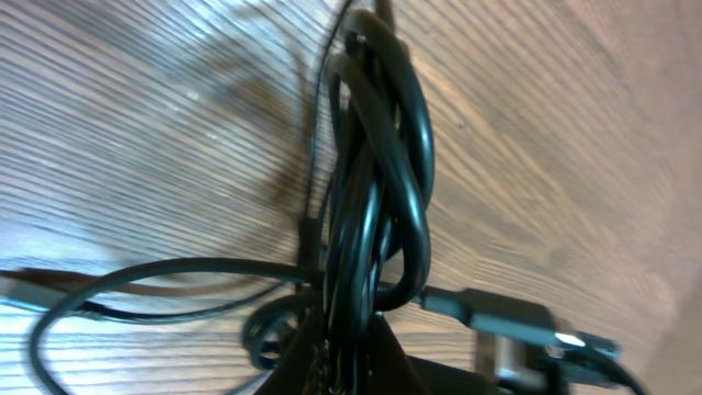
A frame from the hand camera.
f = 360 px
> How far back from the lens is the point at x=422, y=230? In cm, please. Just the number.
8.0
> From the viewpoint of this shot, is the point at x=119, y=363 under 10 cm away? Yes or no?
no
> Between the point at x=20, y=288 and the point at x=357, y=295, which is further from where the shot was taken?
point at x=20, y=288
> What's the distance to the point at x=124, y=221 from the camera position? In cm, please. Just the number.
16.1
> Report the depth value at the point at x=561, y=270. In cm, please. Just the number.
38.4
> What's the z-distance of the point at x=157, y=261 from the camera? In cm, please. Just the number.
17.2
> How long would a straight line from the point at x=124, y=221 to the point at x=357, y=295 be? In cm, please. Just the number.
13.2
